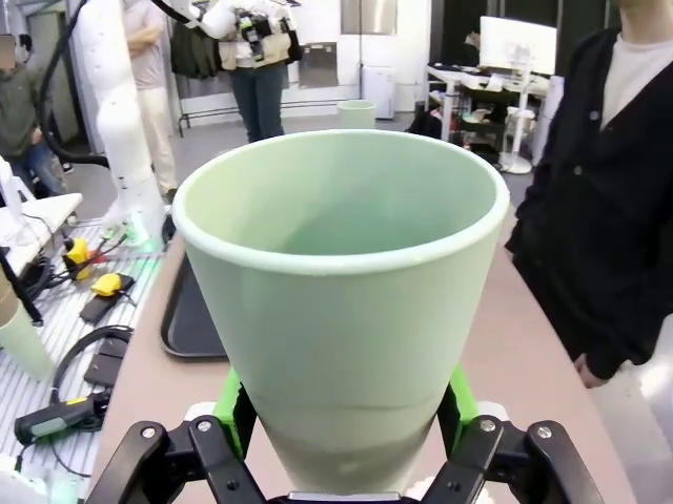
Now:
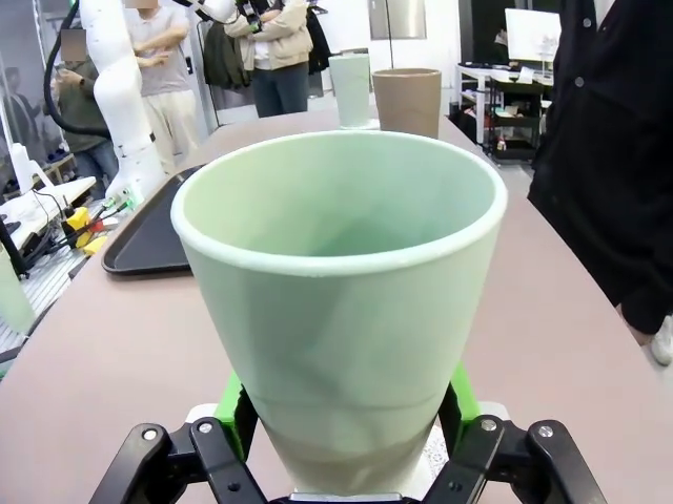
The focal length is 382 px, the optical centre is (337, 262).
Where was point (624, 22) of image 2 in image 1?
[630, 132]
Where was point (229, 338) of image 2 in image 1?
on the gripper
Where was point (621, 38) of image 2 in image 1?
[625, 146]
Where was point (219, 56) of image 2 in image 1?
[187, 45]
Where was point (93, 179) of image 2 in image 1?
[79, 196]
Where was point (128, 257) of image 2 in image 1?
[181, 336]
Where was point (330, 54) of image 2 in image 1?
[301, 47]
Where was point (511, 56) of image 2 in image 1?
[483, 62]
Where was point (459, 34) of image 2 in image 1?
[428, 32]
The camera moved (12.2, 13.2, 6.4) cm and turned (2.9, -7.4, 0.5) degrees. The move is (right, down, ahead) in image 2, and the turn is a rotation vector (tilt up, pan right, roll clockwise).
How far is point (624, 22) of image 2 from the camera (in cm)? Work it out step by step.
Same point in image 1: (630, 132)
Lens distortion: too large to triangulate
Estimated depth ≈ 31.8 cm
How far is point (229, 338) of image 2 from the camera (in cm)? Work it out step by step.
Same point in image 1: it moves with the camera, so can't triangulate
Estimated depth ≈ 8.2 cm
